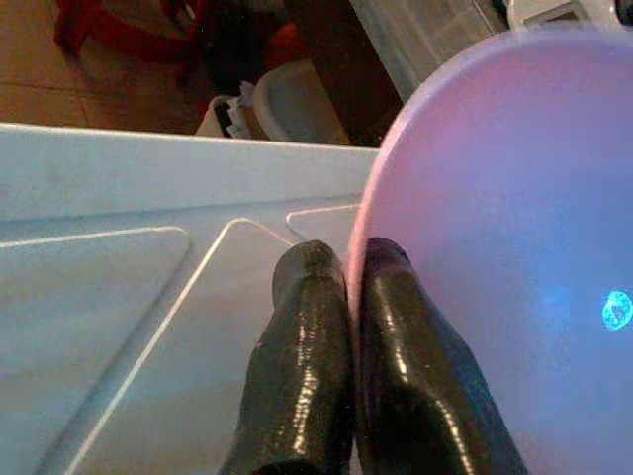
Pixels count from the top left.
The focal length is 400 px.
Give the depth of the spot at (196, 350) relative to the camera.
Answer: about 0.101 metres
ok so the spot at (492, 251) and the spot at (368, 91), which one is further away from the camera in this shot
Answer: the spot at (368, 91)
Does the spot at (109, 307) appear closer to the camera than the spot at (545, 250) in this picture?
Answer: yes
